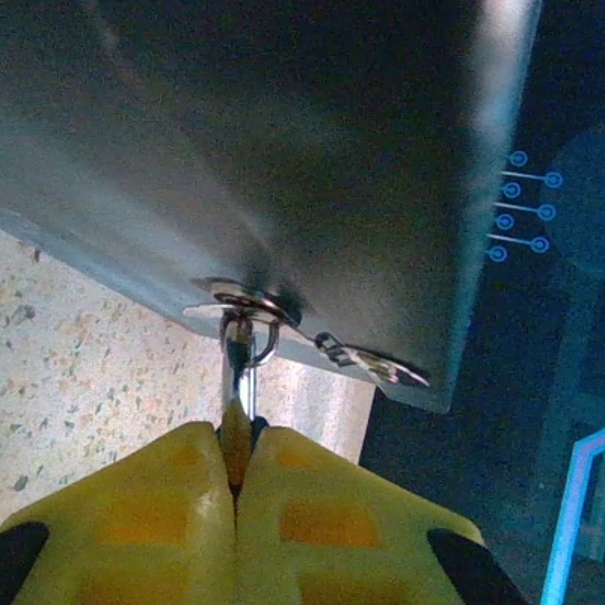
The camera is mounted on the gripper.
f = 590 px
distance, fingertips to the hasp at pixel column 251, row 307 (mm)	25
